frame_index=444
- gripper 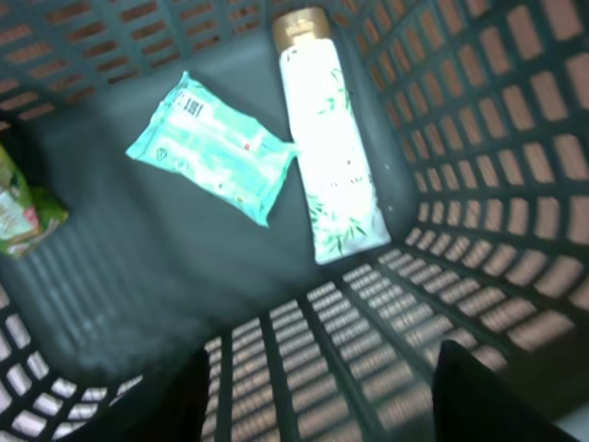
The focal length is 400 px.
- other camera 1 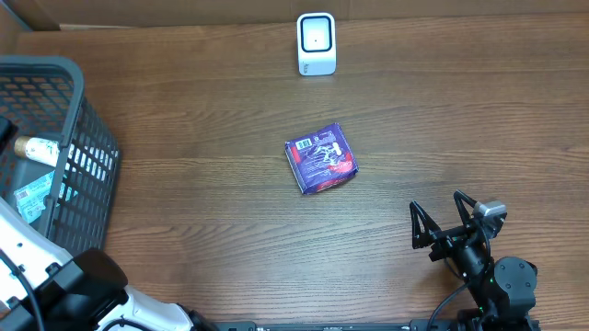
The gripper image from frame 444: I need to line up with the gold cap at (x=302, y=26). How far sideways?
Left: 0.010 m
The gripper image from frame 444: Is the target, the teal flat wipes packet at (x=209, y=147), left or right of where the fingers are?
Left
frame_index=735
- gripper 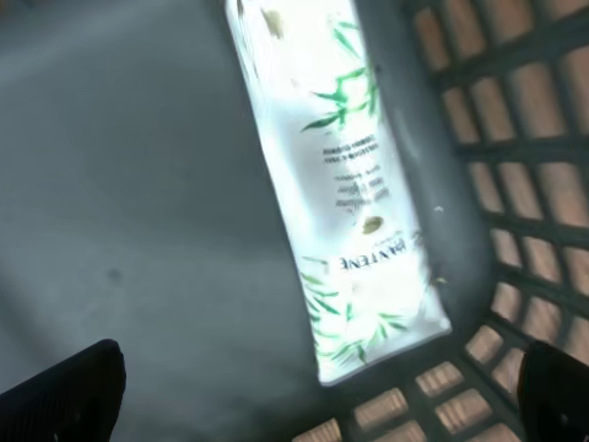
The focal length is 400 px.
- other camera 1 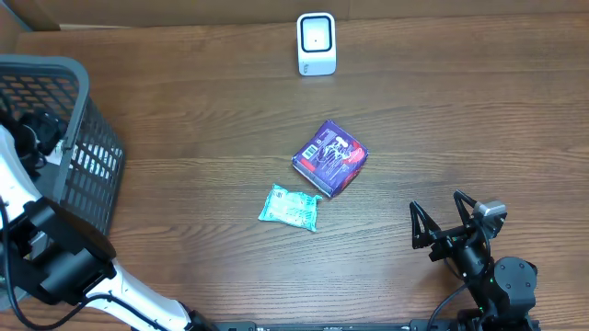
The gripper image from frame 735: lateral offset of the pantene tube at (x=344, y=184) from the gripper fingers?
Right: 0.013 m
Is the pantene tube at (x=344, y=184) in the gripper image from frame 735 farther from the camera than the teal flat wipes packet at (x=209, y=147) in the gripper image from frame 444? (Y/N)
N
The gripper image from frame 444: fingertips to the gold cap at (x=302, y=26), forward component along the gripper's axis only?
0.292 m
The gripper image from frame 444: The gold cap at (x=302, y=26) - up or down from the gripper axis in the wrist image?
Up
